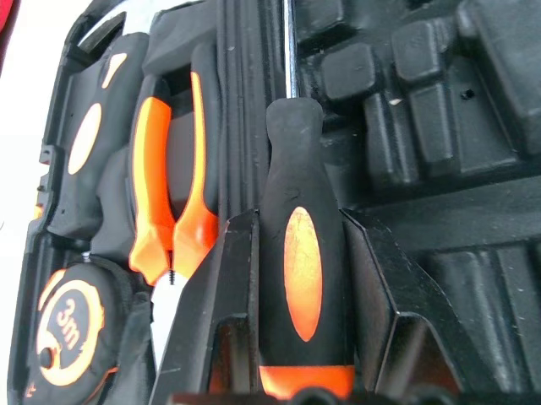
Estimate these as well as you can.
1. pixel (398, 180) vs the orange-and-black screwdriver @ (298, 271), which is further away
Pixel (398, 180).
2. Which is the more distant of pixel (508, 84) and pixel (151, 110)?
Pixel (151, 110).
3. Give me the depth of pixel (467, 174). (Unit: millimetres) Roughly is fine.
88 mm.
